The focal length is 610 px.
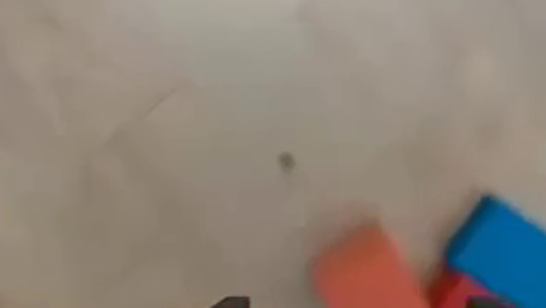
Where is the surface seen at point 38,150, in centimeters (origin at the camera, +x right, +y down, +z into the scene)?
(-8.6, -0.1, 23.1)

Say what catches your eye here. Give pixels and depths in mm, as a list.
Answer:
- orange block (367, 282): 203 mm
- blue block (535, 267): 215 mm

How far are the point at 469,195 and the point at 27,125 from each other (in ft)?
0.540

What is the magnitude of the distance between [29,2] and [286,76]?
93mm

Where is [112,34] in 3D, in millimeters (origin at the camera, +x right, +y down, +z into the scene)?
(-56, -41, 224)

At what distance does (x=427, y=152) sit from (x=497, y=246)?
42mm

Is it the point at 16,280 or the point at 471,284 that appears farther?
the point at 16,280

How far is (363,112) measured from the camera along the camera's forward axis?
0.224 meters

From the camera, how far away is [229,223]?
232 millimetres

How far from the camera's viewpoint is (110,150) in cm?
23.0

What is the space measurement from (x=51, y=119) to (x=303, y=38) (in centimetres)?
9.5

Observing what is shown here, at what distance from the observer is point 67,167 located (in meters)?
0.231

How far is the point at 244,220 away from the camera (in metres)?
0.232

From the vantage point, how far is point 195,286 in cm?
23.6

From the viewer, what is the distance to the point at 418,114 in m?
0.224

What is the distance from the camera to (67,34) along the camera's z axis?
0.225 m
